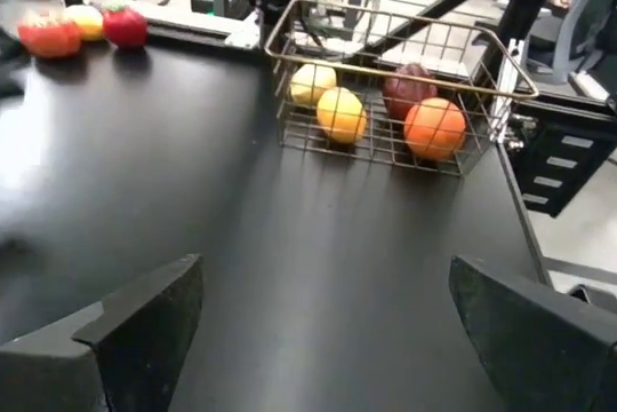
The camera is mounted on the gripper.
The gripper lines up with the orange-yellow fruit seen at 434,120 by moving to the right.
Carrying the yellow fruit seen at 339,112 to the orange-yellow fruit seen at 434,120 means a horizontal move to the right in the frame.
